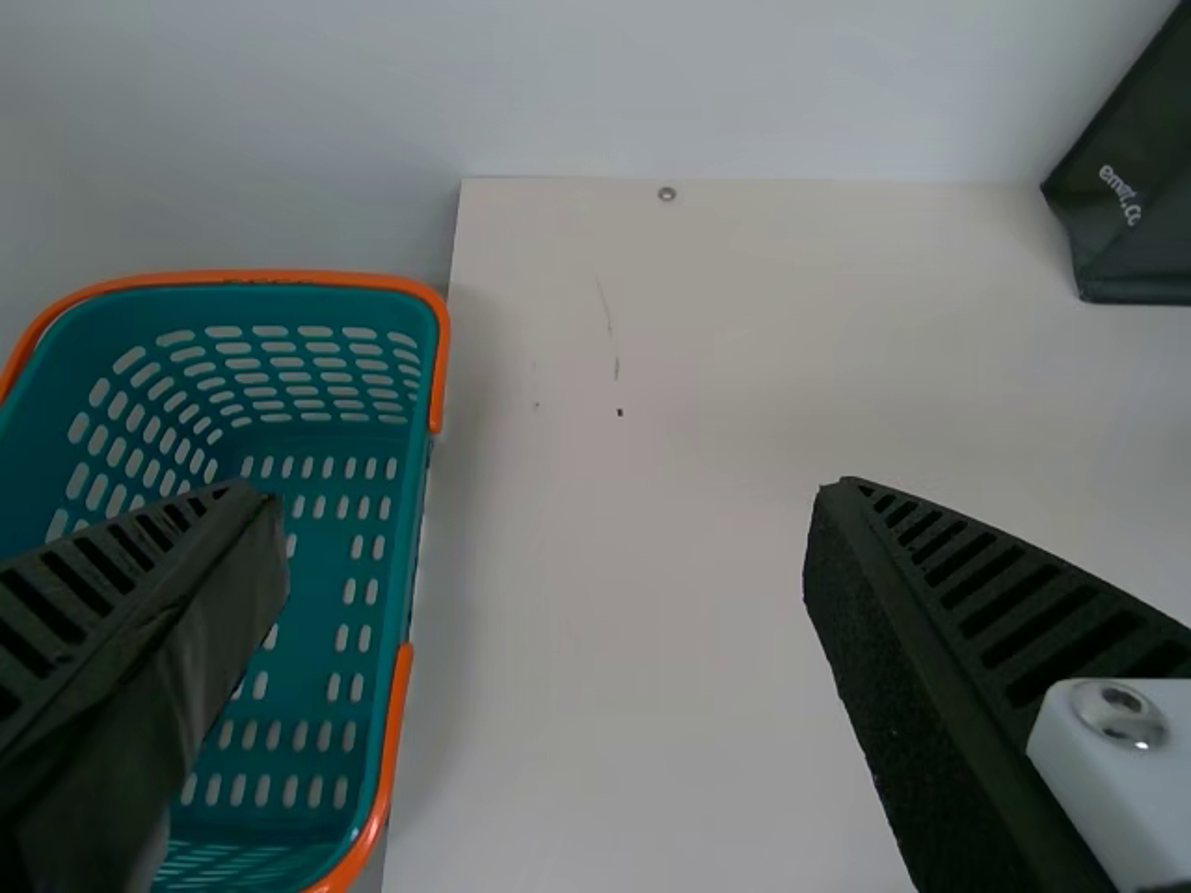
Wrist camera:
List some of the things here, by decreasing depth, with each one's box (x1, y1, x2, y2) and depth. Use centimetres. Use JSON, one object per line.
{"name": "teal plastic basket", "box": [0, 272, 448, 891], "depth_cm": 60.0}
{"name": "black bag", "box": [1042, 0, 1191, 305], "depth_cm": 51.6}

